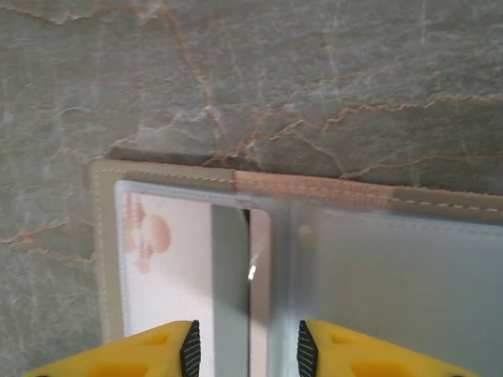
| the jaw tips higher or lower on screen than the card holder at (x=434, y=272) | lower |
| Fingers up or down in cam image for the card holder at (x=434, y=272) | up |
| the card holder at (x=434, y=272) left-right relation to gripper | right |
